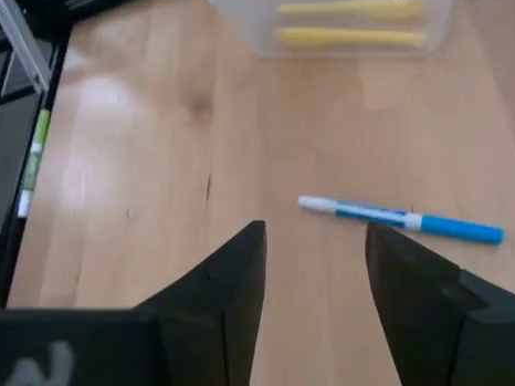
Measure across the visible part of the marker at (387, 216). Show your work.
Physical span: about 13.6 cm
Edges: (298, 201), (502, 237)
Span in the image = sqrt((502 - 298)^2 + (237 - 201)^2) = 207 px
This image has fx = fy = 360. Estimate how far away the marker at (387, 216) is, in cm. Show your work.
Distance = focal length * physical span / span in the image = 360 * 13.6 / 207 = 23.7 cm
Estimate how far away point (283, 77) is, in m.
0.333
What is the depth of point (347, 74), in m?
0.310
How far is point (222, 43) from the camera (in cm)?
37.9
